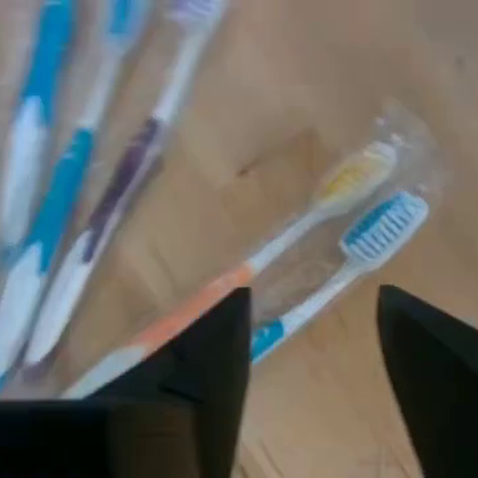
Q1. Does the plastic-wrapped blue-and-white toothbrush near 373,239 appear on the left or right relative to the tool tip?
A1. right

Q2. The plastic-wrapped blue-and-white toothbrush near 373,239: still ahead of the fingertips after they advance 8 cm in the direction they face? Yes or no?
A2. no

